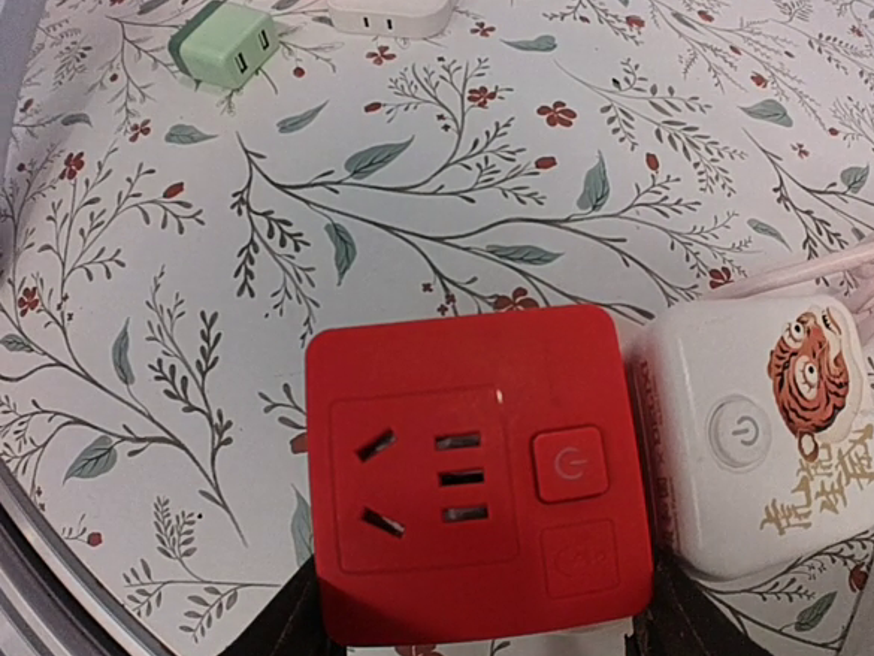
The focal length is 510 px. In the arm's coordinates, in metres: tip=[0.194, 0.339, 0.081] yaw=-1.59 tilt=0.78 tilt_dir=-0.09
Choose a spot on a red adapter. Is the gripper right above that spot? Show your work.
Red adapter: pixel (480, 511)
Going straight down, the gripper lands at: (486, 577)
Gap right in the image ≈ -0.002 m
Gap up in the image ≈ 0.015 m
Image right, in the arm's axes = (cos(yaw), sin(yaw)) = (cos(-1.59), sin(-1.59)) = (-0.019, -1.000)
Image up, in the arm's axes = (-sin(yaw), cos(yaw)) = (1.000, -0.019)
Move = gap right * image right + gap up * image up = -0.002 * (-0.019, -1.000) + 0.015 * (1.000, -0.019) = (0.015, 0.002) m
Target = tip + move = (0.194, 0.339) + (0.015, 0.002) = (0.209, 0.341) m
Length of the move = sqrt(0.015^2 + 0.002^2) = 0.015 m
Lined up (within 0.02 m)? 0.015 < 0.02, so yes
